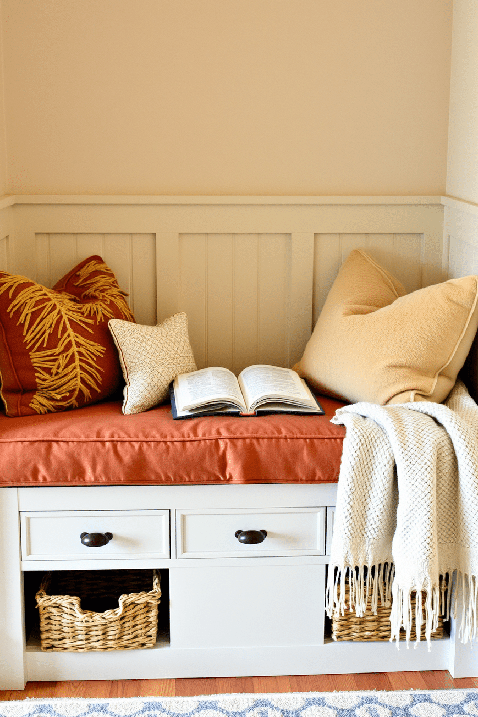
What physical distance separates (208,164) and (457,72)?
79cm

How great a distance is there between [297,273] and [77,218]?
27.5 inches

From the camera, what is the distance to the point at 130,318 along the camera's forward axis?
7.57 feet

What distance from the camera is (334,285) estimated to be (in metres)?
2.40

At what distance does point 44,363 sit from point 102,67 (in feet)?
3.08

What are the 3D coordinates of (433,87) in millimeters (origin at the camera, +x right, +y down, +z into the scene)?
(593, -828, 2448)

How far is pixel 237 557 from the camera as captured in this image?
6.43 feet

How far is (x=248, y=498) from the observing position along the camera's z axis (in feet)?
6.33

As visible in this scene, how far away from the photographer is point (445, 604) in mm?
1976

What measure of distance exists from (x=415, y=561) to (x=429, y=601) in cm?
11

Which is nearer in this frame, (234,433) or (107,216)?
(234,433)

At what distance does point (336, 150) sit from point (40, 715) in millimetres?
1758

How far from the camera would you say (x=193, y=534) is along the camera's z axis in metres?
1.95

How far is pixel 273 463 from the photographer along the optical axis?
6.23 ft

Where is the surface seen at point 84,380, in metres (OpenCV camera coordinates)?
(-0.40, 0.06, 2.09)

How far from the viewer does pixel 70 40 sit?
2360 millimetres

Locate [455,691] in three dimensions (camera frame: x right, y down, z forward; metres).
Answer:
(0.52, 0.79, 1.92)

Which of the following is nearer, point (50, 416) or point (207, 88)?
point (50, 416)

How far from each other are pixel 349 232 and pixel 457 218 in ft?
1.11

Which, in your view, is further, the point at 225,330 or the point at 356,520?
the point at 225,330

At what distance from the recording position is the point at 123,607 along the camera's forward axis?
1922 millimetres
